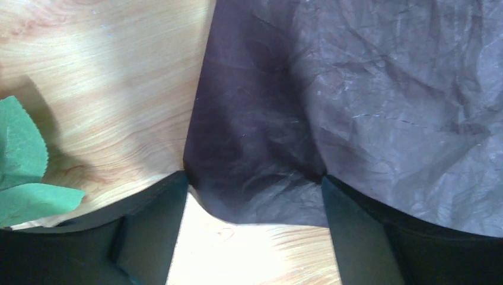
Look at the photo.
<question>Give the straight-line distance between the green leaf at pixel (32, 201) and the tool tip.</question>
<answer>I'd put it at 4.6 in.</answer>
